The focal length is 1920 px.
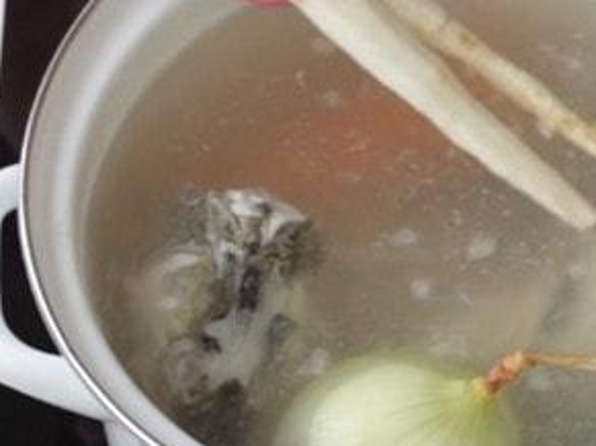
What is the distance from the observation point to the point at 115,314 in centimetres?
70

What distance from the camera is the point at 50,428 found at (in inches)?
31.0

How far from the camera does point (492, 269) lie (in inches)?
28.3

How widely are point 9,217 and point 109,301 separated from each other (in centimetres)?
15

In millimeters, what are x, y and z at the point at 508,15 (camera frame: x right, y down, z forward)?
(85, -84, 776)

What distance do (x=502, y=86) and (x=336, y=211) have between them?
83 millimetres

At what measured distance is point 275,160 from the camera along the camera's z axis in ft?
2.47

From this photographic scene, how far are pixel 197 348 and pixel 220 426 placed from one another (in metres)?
0.03

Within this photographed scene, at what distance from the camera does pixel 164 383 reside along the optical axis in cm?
68

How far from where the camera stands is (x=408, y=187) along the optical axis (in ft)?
2.44

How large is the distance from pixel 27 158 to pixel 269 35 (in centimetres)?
14

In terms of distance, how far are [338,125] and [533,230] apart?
0.29 feet

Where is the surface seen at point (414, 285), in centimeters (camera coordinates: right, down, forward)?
(4, 2, 72)

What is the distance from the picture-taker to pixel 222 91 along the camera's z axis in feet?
2.50

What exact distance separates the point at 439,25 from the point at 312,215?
0.31 feet

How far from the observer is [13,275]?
83 cm

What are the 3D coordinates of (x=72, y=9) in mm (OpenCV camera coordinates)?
(-102, -98, 885)

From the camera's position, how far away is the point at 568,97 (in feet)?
2.48
